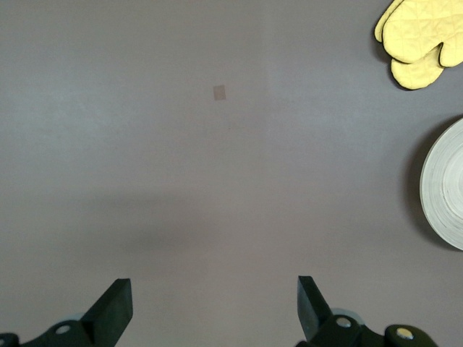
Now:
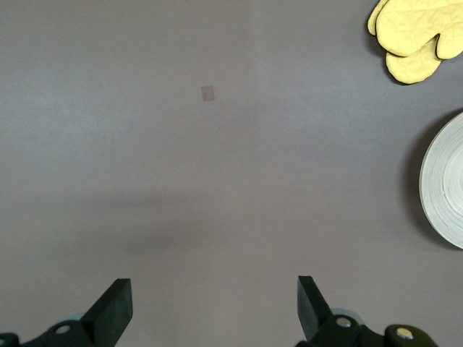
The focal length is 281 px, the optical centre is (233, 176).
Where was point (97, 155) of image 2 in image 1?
[110, 149]
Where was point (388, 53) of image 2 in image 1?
[393, 60]
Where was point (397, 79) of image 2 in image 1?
[401, 84]
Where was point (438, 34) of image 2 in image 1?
[442, 43]
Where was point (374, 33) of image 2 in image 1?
[380, 40]
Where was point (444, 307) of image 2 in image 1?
[441, 306]
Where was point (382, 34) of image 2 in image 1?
[388, 41]
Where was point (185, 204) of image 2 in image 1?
[194, 198]
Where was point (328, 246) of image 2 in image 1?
[330, 244]
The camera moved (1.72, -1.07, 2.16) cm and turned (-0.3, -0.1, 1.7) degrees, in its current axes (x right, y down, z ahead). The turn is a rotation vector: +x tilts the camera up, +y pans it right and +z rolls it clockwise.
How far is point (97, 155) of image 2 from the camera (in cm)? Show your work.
Match in image 1: (110, 149)
Lens distortion: small
Corrected for the turn = (110, 149) rotated by (0.3, 0.1, -1.7) degrees = (110, 151)
Shift in x = 110 - 97 = 13 px
Pixels from centre = 110 - 233 = -123 px
Depth = (focal length * move right - pixels from centre * move ahead) / shift = (281 * 1.72 - (-123) * 2.16) / 13 = (483.32 - (-265.68)) / 13 = 749 / 13 = 57.6 cm
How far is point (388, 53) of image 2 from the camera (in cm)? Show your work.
Match in image 1: (393, 60)
Lens distortion: small
Corrected for the turn = (393, 60) rotated by (0.3, 0.1, -1.7) degrees = (390, 53)
Shift in x = 390 - 388 = 2 px, too small to triangulate
Depth: about 52.4 cm
